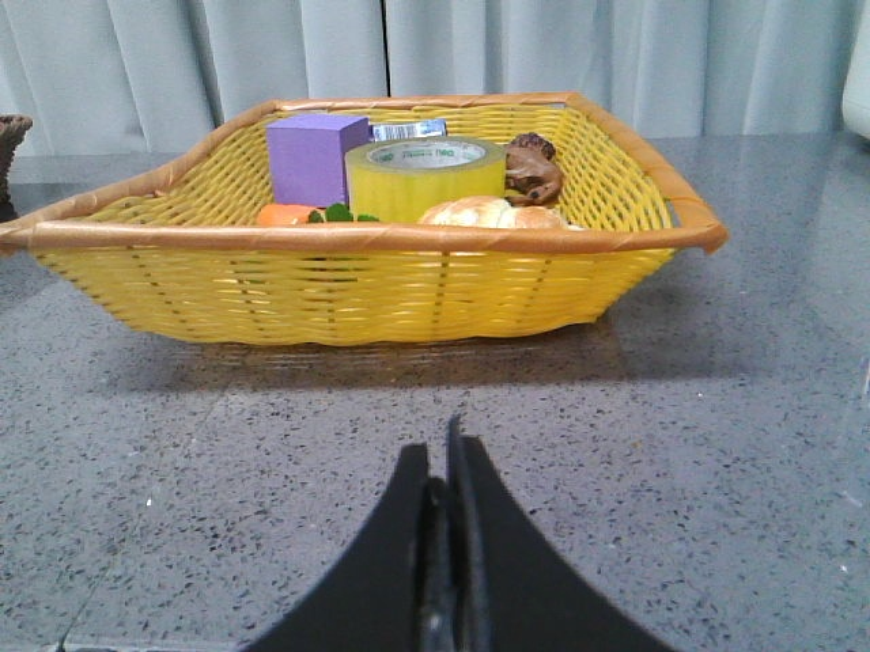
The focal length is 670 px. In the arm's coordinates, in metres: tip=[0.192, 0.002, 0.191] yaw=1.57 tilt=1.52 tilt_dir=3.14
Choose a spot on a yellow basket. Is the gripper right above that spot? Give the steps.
Yellow basket: at (369, 265)
Where the gripper would land: below the picture
Error right in the picture ≈ -0.029 m
Error up in the picture ≈ 0.155 m
Picture right, in the arm's axes = (cos(yaw), sin(yaw)) = (cos(1.57), sin(1.57)) = (0.001, 1.000)
Picture up, in the arm's axes = (-sin(yaw), cos(yaw)) = (-1.000, 0.001)
Move = error right × picture right + error up × picture up = -0.029 × (0.001, 1.000) + 0.155 × (-1.000, 0.001) = (-0.155, -0.029) m
Goal = tip + move = (0.192, 0.002) + (-0.155, -0.029) = (0.037, -0.027) m
Length of the move = √((-0.155)² + (-0.029)²) = 0.158 m
Lined up (within 0.02 m)? 0.158 ≥ 0.02, so no
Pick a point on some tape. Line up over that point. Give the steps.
Tape: at (424, 178)
Where the gripper would land: below the picture
Error right in the picture ≈ -0.008 m
Error up in the picture ≈ 0.318 m
Picture right, in the arm's axes = (cos(yaw), sin(yaw)) = (cos(1.57), sin(1.57)) = (0.001, 1.000)
Picture up, in the arm's axes = (-sin(yaw), cos(yaw)) = (-1.000, 0.001)
Move = error right × picture right + error up × picture up = -0.008 × (0.001, 1.000) + 0.318 × (-1.000, 0.001) = (-0.318, -0.008) m
Goal = tip + move = (0.192, 0.002) + (-0.318, -0.008) = (-0.126, -0.006) m
Length of the move = √((-0.318)² + (-0.008)²) = 0.318 m
Lined up before the move (within 0.02 m)? 0.318 ≥ 0.02, so no
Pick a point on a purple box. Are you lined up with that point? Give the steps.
Purple box: at (316, 152)
Where the gripper would land: below the picture
Error right in the picture ≈ -0.089 m
Error up in the picture ≈ 0.406 m
Picture right, in the arm's axes = (cos(yaw), sin(yaw)) = (cos(1.57), sin(1.57)) = (0.001, 1.000)
Picture up, in the arm's axes = (-sin(yaw), cos(yaw)) = (-1.000, 0.001)
Move = error right × picture right + error up × picture up = -0.089 × (0.001, 1.000) + 0.406 × (-1.000, 0.001) = (-0.406, -0.089) m
Goal = tip + move = (0.192, 0.002) + (-0.406, -0.089) = (-0.214, -0.087) m
Length of the move = √((-0.406)² + (-0.089)²) = 0.416 m
Lined up (within 0.02 m)? 0.416 ≥ 0.02, so no
